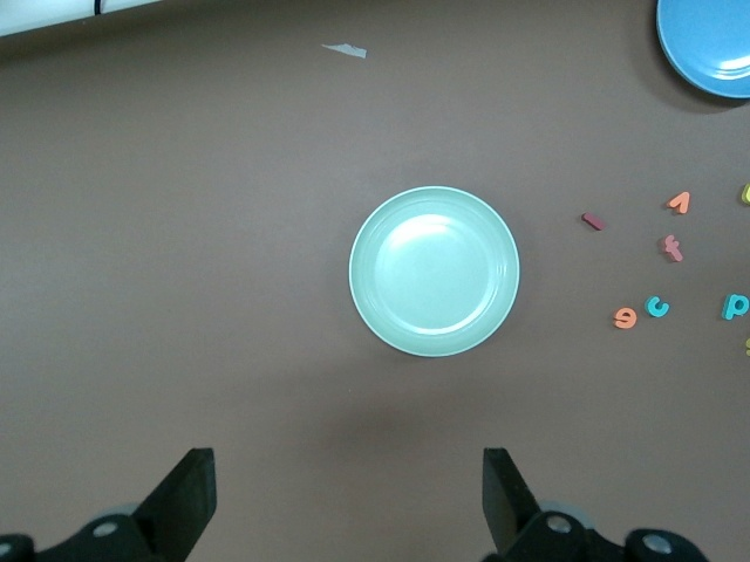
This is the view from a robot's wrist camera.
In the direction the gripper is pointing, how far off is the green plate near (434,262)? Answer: 38 cm.
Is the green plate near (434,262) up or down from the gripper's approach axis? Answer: Up.
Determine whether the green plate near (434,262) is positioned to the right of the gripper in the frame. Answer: Yes.
